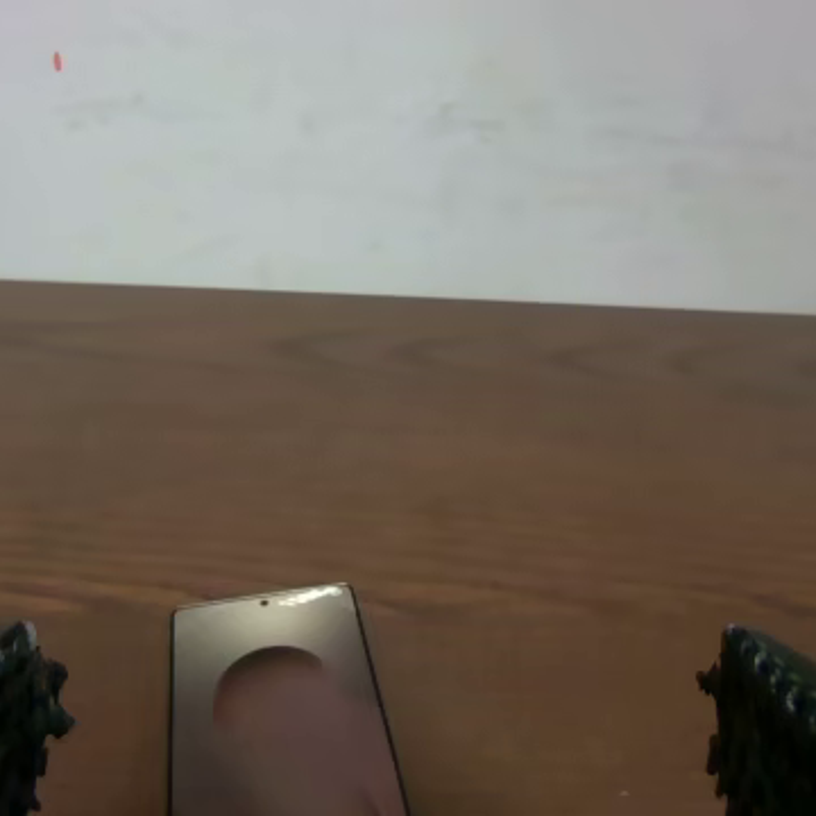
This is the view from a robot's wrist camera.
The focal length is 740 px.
[request] how far in front of the tool tip is the phone, along the approach
[reply] 110 millimetres
[request] Is the gripper currently to the right of the phone, so that it must move left?
[reply] yes
[request] vertical gripper-frame offset to the phone?
[reply] down: 150 millimetres
